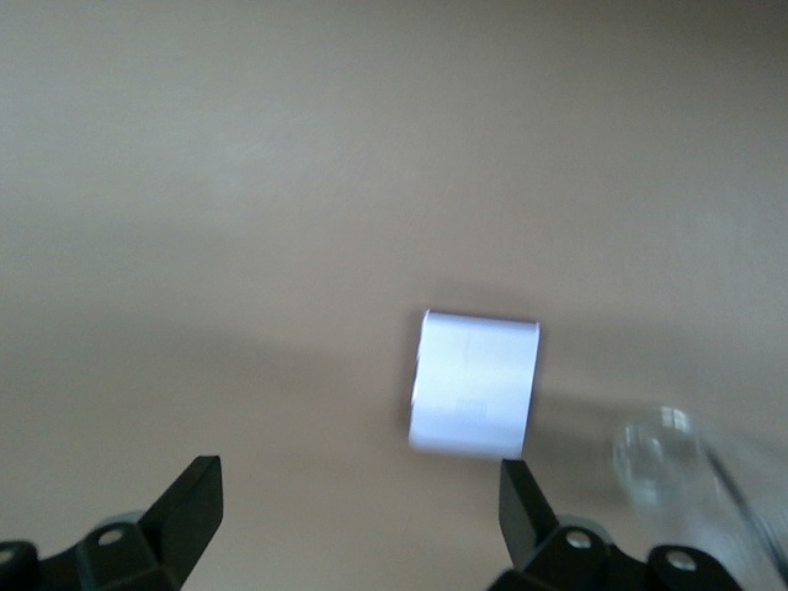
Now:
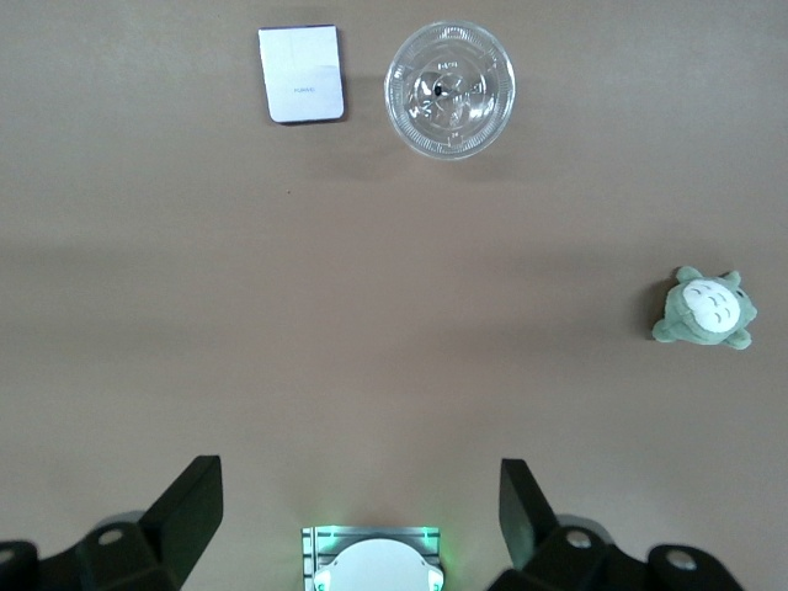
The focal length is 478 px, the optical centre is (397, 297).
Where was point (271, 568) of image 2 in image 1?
out of view
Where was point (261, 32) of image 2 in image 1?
[428, 317]
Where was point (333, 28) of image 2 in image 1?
[535, 330]
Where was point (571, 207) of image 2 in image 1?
out of view
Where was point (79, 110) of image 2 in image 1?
[147, 357]
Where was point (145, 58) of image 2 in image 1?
[254, 311]
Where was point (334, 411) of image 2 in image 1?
out of view
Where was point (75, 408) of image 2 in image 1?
out of view
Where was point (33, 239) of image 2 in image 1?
[37, 501]
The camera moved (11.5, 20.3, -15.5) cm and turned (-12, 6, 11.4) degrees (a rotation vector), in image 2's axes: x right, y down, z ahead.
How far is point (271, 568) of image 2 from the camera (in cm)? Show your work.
Match in image 1: out of view, so can't triangulate
Estimated depth ≈ 69.6 cm
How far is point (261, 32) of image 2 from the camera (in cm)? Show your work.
Match in image 1: (428, 317)
Lens distortion: small
Corrected for the turn = (428, 317) rotated by (12, -6, -11.4) degrees = (371, 215)
Parallax in y = 215 − 32 = 183 px
Pixels from centre = 215 − 297 = -82 px
Depth = (focal length × move down − pixels from centre × move ahead) ÷ parallax = (478 × 20.3 − (-82) × (-15.5)) ÷ 183 = (9703.4 − 1271) ÷ 183 = 8432.4 ÷ 183 = 46.1 cm
